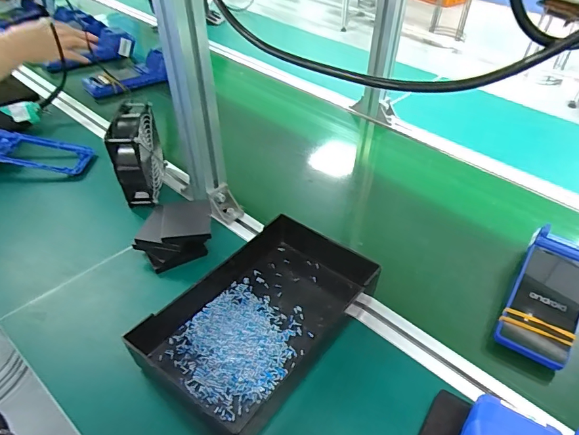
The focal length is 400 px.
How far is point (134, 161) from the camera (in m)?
0.595
